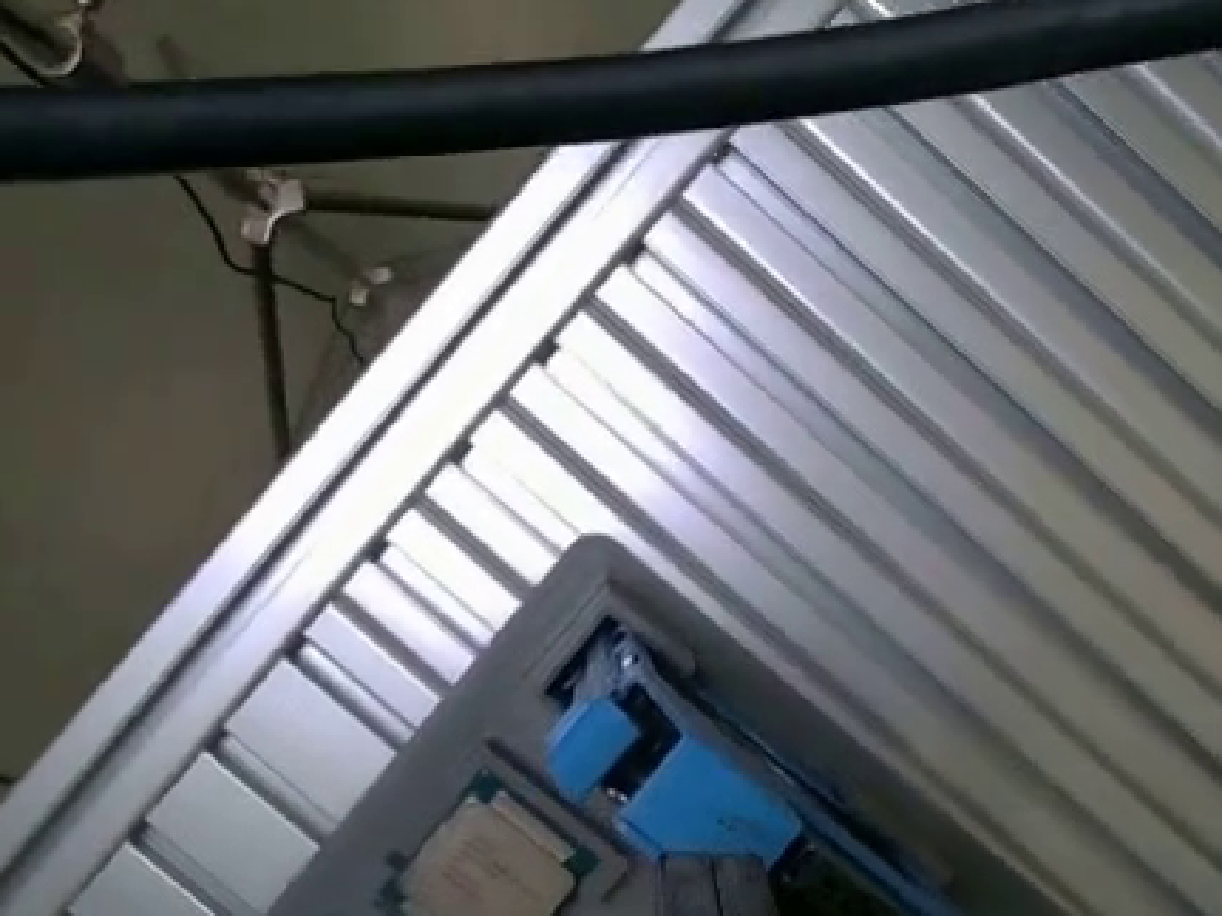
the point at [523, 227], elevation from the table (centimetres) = 0.0
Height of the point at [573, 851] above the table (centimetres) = 1.9
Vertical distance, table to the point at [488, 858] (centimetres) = 2.3
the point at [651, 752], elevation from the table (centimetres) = 15.7
